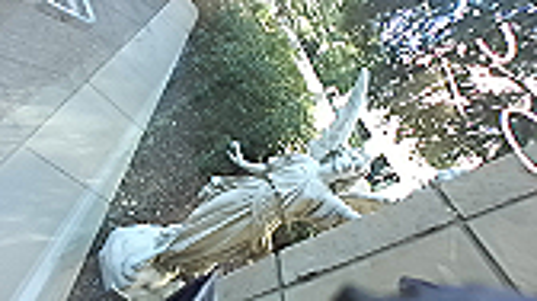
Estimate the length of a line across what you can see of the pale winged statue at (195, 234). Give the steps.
Actual size ~ 119.4 cm
Edges: (106, 284), (349, 150)
Size in pixels = sqrt((349 - 106)**2 + (284 - 150)**2) = 277 px
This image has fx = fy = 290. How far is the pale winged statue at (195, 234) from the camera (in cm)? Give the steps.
Distance from the camera = focal length * actual size / size in pixels = 290 * 119.4 / 277 = 125.0 cm
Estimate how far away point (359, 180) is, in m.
1.296
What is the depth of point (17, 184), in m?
1.154
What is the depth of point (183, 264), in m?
1.237
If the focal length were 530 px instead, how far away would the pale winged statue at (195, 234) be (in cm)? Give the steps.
Distance from the camera = focal length * actual size / size in pixels = 530 * 119.4 / 277 = 228.5 cm
